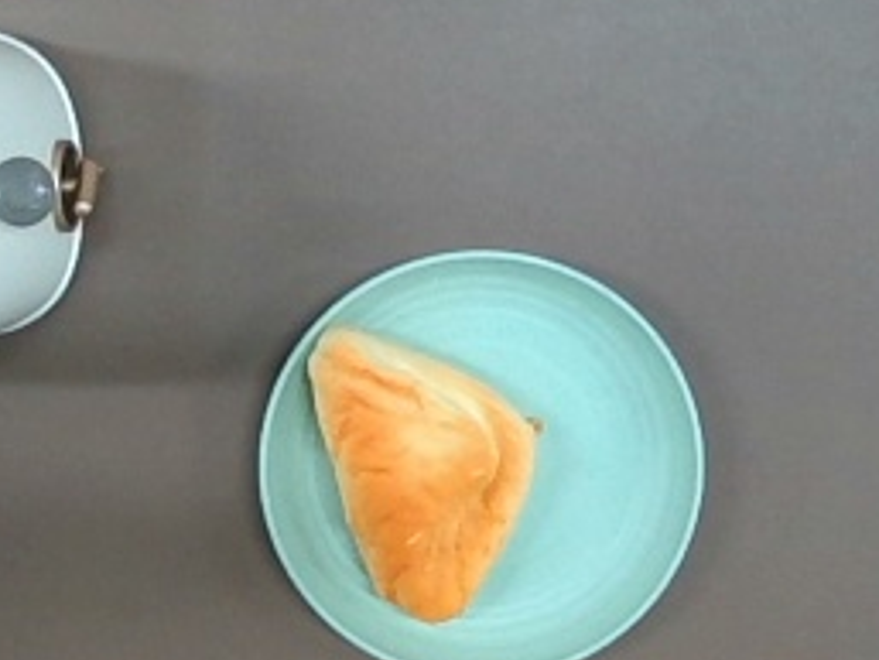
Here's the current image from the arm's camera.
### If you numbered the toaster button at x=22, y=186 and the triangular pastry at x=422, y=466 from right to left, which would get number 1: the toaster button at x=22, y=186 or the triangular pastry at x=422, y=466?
the triangular pastry

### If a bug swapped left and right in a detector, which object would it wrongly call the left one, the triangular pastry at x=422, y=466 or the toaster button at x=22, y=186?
the triangular pastry

